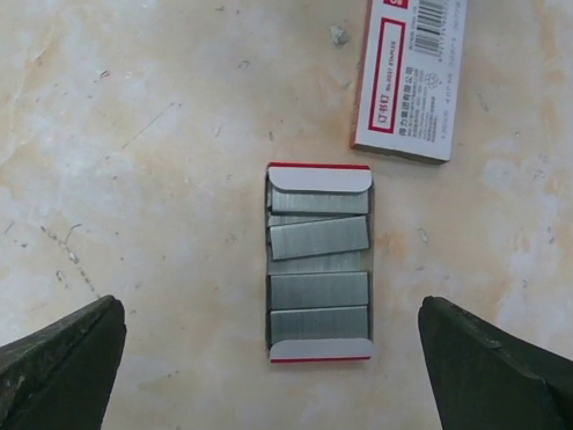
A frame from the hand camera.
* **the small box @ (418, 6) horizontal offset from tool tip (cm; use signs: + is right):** 5.4
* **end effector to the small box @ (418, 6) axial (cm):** 10.8
